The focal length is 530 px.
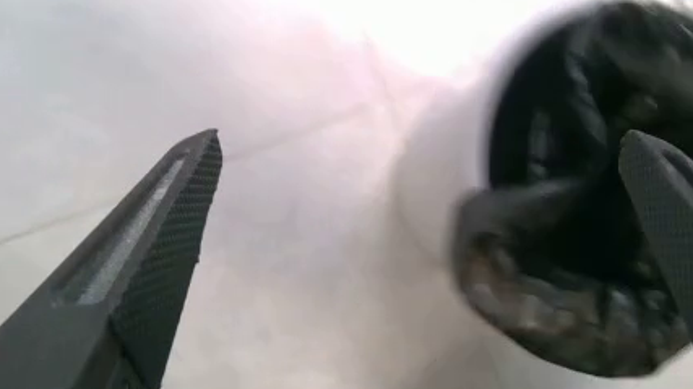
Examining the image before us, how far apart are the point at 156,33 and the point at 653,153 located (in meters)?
0.461

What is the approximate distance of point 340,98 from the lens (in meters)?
0.515

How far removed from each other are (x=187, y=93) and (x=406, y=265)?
0.272m

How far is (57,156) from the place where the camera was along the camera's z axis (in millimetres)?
488

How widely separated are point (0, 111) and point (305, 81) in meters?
0.272

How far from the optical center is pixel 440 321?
21.72 inches

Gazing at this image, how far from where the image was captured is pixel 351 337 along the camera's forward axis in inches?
20.74

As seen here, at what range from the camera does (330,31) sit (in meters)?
0.516

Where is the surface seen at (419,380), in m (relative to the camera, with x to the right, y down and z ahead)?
(0.075, 0.188, 0.545)

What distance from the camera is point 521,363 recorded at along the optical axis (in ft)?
1.927

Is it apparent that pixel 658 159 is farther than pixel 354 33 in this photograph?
No

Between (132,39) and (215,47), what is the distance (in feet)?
0.248

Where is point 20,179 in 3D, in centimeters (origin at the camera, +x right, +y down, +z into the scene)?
(-28.7, -1.4, 48.4)

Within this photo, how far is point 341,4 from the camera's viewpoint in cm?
51.8

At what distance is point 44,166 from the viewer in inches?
19.15

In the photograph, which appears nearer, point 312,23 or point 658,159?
point 658,159

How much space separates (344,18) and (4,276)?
0.385m

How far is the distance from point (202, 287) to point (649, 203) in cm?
42.0

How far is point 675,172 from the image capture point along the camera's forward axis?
14.8 centimetres

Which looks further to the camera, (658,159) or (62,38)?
(62,38)

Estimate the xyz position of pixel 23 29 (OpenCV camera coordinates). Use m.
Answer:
(-0.294, -0.151, 0.491)
